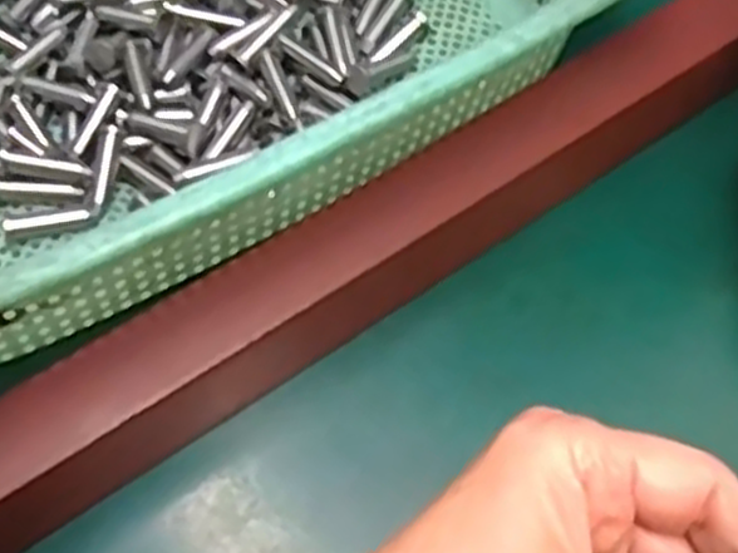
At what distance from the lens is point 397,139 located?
31.1 cm

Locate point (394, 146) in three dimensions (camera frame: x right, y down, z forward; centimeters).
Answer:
(0.8, -4.2, 31.1)

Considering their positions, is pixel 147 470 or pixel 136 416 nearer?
pixel 136 416

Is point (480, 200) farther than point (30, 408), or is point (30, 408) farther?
point (480, 200)

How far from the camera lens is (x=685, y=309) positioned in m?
0.333

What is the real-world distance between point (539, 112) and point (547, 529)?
0.154 meters

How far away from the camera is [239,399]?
300mm

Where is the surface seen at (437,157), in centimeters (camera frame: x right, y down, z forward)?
(2.2, -3.8, 30.9)

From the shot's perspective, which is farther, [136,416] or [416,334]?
[416,334]

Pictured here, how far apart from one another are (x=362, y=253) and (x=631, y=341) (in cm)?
10.0

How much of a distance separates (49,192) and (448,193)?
0.135 meters

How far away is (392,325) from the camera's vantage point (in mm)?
319

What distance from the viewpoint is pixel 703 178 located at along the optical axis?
1.142 ft

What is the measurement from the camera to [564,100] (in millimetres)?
321

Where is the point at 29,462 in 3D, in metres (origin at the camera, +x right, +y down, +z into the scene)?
(-0.088, 0.047, 0.259)

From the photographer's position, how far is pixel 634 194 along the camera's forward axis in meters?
0.348

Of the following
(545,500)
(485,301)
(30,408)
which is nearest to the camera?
(545,500)

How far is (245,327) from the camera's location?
278 millimetres

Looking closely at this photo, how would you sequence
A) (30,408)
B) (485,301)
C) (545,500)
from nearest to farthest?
1. (545,500)
2. (30,408)
3. (485,301)

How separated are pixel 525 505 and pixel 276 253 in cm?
11.4

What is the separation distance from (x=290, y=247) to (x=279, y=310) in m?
0.022

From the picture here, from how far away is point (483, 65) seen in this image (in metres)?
0.272

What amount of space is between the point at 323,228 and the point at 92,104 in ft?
0.351
